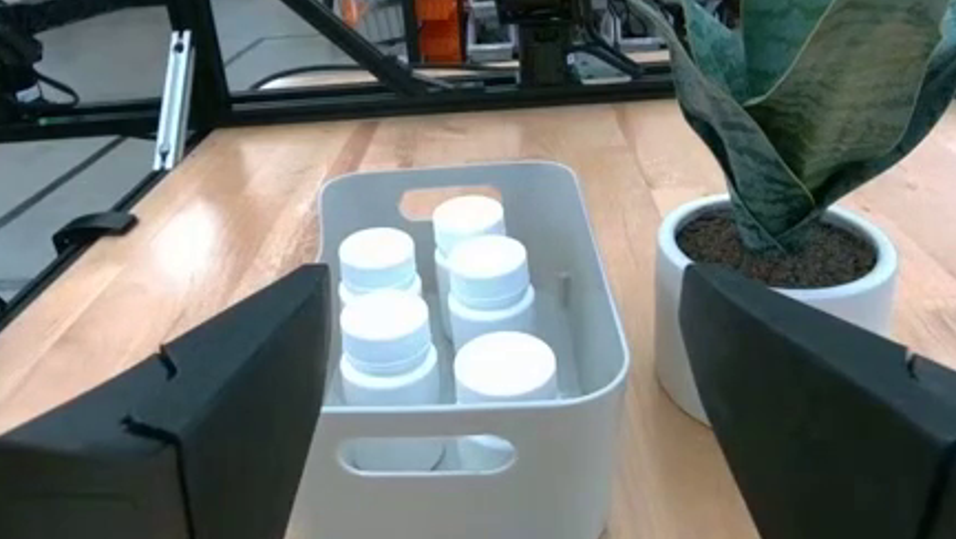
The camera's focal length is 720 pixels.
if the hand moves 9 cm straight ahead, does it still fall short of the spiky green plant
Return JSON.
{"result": true}

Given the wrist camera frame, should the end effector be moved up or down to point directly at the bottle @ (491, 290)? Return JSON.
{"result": "down"}

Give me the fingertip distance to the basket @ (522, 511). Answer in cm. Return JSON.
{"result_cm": 15.9}

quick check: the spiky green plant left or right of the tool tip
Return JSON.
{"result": "right"}

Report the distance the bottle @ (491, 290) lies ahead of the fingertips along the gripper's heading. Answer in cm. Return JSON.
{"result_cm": 17.6}

